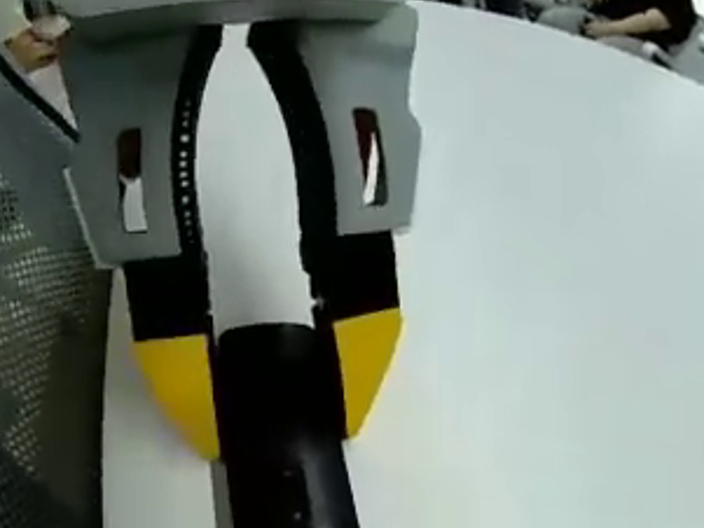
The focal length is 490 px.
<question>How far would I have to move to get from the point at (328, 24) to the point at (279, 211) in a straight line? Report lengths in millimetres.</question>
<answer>They're about 137 millimetres apart.</answer>
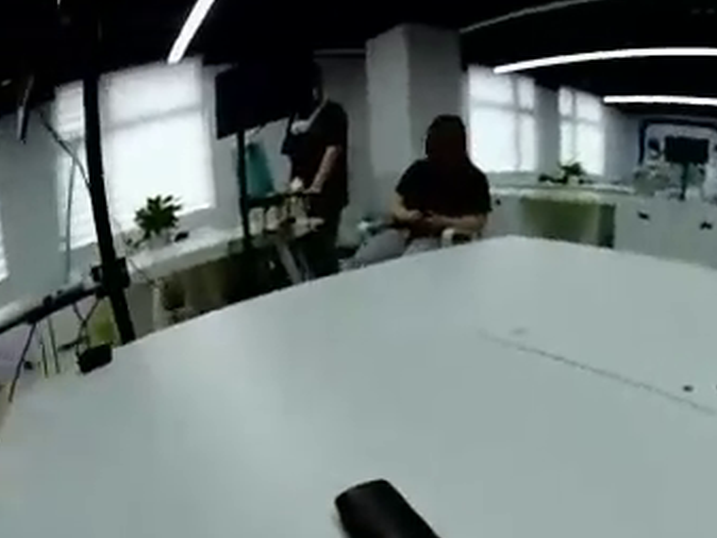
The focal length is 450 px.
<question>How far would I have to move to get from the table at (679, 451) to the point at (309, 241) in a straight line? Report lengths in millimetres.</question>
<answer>They're about 2158 millimetres apart.</answer>
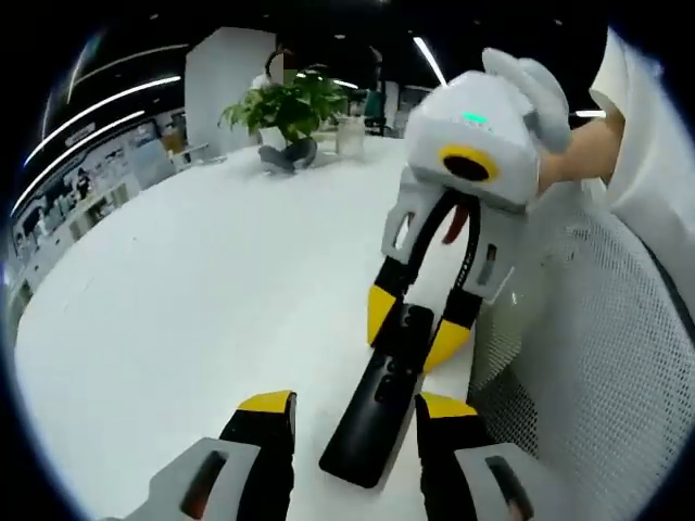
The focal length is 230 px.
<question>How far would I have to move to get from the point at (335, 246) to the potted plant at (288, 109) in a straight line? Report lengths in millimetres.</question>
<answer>They're about 493 millimetres apart.</answer>
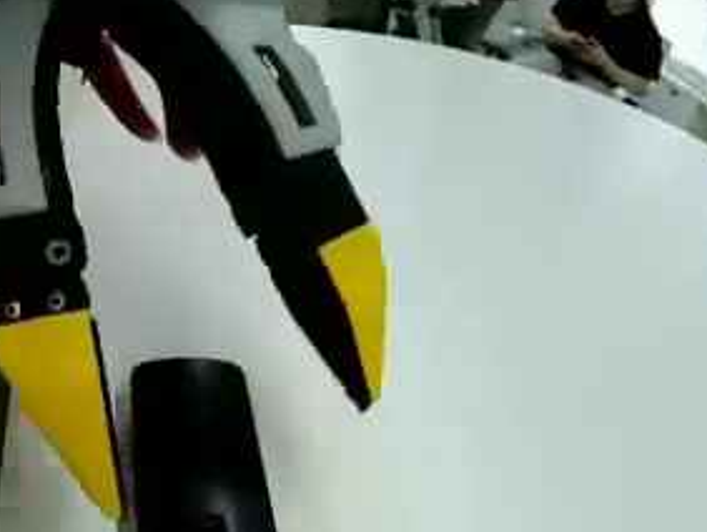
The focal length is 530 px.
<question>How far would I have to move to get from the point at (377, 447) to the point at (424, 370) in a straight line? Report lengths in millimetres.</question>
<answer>They're about 44 millimetres apart.</answer>
